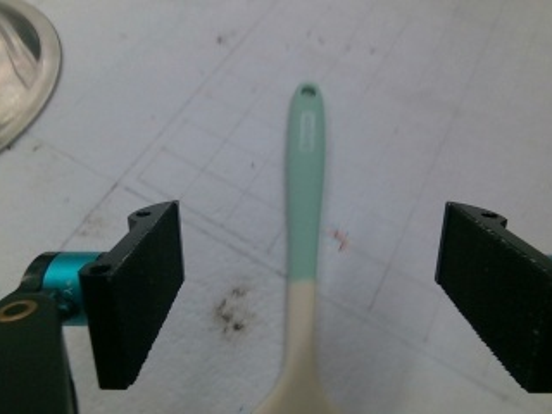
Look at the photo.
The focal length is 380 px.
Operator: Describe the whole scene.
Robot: A utensil with a mint-green handle and a cream-coloured lower part lies on a white, smudged surface marked with faint lines. Two black gripper jaws reach in from the left and right, with a teal cylindrical part beside the left one. Part of a round, metallic-looking object shows in the upper left corner.
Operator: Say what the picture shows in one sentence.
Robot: The picture shows a green and cream utensil lying on a marked white surface between two black gripper jaws.
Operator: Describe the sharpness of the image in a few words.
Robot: Slightly soft and grainy
Operator: camera to the point at (470, 88) distance pls
Round it.
Robot: about 21 centimeters
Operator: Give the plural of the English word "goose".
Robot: Geese
